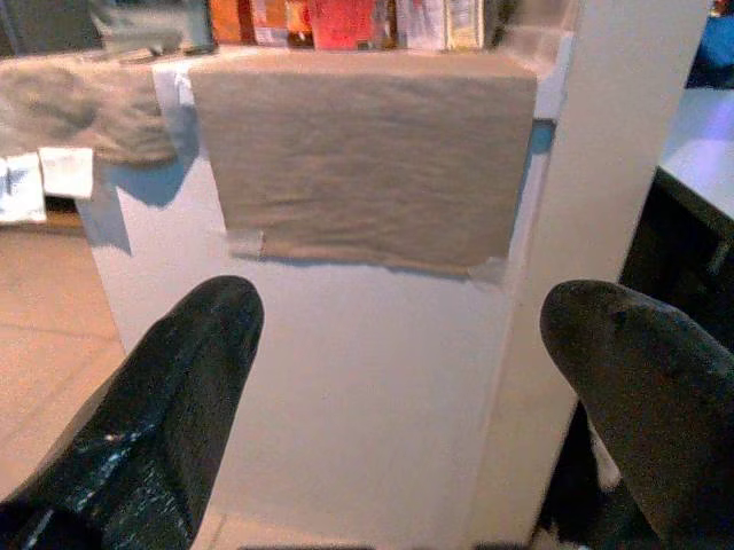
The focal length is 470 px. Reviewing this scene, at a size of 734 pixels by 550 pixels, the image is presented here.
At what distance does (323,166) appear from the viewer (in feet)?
1.528

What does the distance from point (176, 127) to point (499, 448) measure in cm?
55.8

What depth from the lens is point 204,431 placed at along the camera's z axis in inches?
2.89

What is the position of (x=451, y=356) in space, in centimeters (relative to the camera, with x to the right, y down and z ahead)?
(10.1, 10.8, 56.7)

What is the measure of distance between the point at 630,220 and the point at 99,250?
2.024 feet

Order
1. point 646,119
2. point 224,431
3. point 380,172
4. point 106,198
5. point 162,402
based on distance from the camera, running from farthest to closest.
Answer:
point 106,198
point 380,172
point 646,119
point 224,431
point 162,402

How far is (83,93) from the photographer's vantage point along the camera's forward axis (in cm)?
47.3

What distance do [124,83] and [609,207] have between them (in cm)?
48.4

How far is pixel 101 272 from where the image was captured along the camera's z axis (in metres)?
0.620

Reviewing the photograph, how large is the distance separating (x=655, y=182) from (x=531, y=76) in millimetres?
153

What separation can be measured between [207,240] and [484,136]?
1.113 ft

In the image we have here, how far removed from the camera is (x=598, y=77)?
1.233 ft

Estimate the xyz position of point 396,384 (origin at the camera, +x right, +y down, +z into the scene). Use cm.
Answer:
(3.7, 15.2, 61.0)

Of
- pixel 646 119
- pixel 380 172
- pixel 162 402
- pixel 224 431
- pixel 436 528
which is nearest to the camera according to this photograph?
pixel 162 402

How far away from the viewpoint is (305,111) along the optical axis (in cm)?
44.0

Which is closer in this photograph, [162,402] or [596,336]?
[162,402]

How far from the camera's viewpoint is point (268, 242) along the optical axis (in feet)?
1.749

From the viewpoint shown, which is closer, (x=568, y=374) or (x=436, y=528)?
(x=568, y=374)

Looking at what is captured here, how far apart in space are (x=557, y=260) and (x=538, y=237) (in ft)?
0.108

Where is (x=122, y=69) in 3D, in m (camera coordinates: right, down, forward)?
(-0.247, -0.200, 0.464)

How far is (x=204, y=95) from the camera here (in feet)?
1.485

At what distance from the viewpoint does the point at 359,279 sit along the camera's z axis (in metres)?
0.536

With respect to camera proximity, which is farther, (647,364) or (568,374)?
(568,374)
